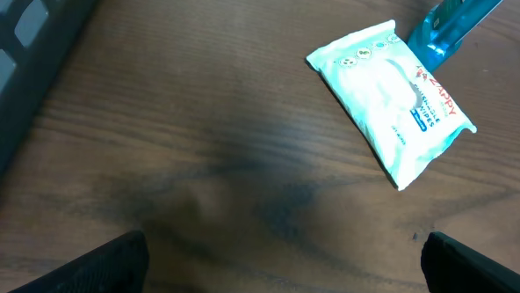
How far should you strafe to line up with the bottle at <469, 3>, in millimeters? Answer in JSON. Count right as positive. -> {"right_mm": 141}
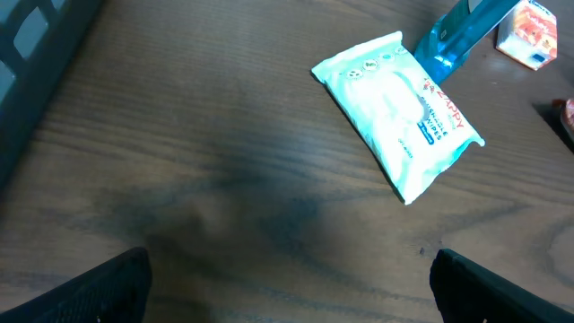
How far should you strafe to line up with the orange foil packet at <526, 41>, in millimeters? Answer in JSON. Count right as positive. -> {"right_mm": 244}
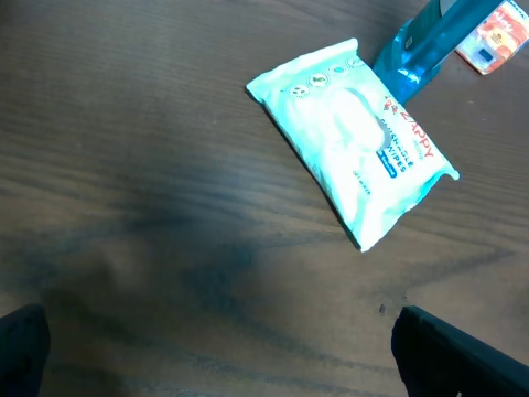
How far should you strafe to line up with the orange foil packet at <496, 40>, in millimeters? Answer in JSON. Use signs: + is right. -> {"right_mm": 233}
